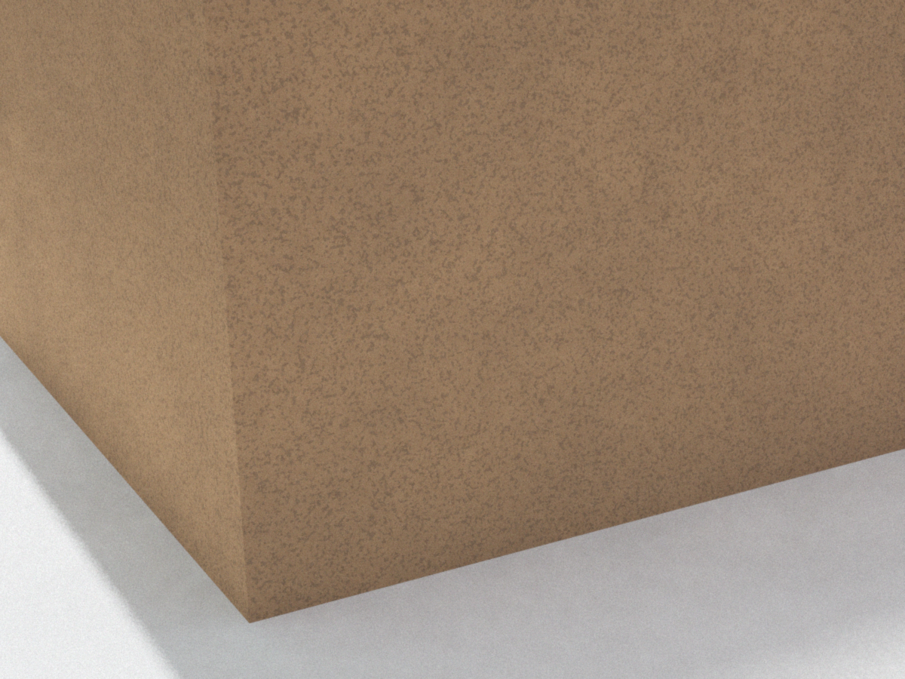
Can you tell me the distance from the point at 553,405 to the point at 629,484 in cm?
5.4

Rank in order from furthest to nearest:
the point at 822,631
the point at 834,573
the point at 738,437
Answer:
1. the point at 738,437
2. the point at 834,573
3. the point at 822,631

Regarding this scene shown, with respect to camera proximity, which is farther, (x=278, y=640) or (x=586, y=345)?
(x=586, y=345)

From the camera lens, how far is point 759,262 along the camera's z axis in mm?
624

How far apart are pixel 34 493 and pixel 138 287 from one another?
119 millimetres

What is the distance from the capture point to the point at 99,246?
2.136ft

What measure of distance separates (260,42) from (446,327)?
0.12 meters

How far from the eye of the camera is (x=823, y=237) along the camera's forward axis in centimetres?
63.6

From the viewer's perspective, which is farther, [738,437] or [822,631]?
[738,437]

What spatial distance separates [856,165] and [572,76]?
144 mm

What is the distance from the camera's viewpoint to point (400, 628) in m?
0.55

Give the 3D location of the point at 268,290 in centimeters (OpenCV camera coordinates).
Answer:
(-6.2, -1.6, 52.5)

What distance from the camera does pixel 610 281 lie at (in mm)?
591

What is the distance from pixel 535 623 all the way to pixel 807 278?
7.52 inches

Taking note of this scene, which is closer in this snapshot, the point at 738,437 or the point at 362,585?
the point at 362,585

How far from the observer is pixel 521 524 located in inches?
23.72

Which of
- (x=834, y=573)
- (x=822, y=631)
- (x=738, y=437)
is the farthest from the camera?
(x=738, y=437)

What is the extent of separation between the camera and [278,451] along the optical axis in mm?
543

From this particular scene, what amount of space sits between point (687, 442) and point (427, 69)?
0.642 feet

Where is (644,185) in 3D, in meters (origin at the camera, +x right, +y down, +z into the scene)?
(0.072, -0.058, 0.587)

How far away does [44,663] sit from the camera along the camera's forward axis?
1.749ft

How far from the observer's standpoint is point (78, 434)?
0.73 m

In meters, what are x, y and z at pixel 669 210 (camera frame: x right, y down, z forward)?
(0.082, -0.049, 0.596)
